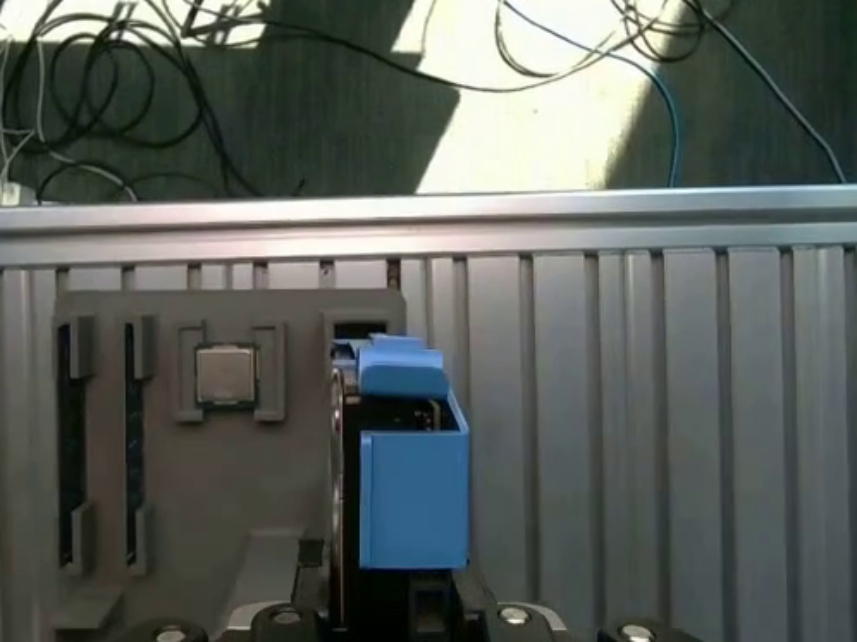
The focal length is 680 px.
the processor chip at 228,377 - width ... 34 mm
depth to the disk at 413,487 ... 114 mm
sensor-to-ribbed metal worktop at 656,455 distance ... 412 mm
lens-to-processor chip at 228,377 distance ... 390 mm
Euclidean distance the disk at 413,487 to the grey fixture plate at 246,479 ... 305 mm
